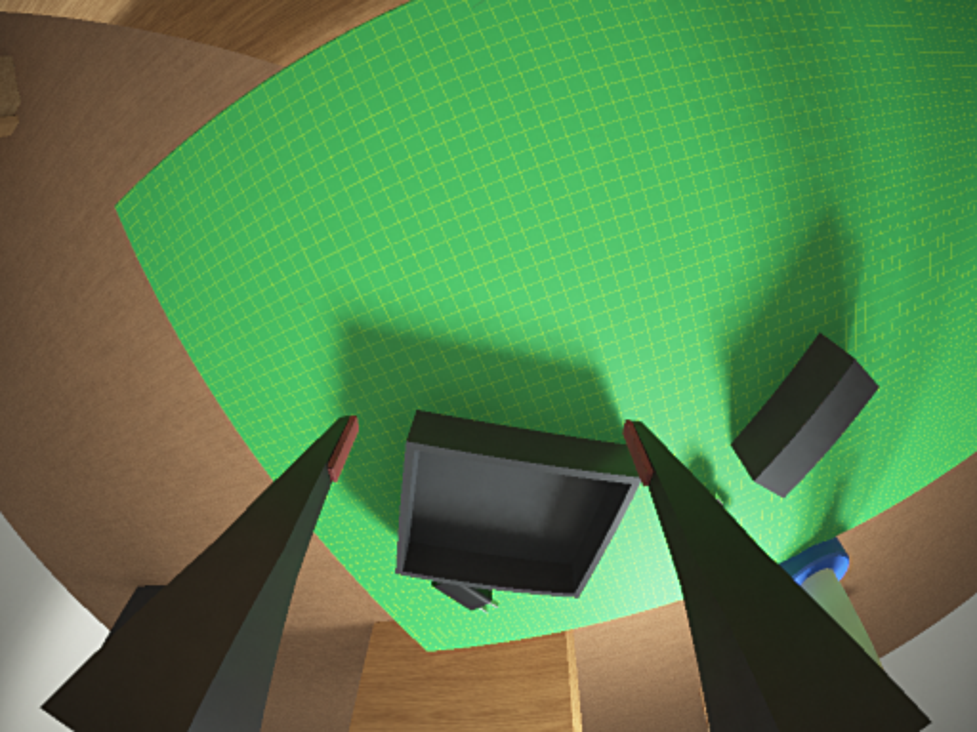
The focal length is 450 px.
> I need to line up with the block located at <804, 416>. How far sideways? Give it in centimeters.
19.3 right
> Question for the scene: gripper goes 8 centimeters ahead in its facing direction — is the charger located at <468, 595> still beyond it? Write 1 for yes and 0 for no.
1
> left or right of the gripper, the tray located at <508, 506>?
right
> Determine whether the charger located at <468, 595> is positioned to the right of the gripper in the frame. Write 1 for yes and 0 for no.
0
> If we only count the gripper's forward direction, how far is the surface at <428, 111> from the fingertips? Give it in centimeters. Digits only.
14.9
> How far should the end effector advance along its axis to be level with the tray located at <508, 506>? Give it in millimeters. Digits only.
141
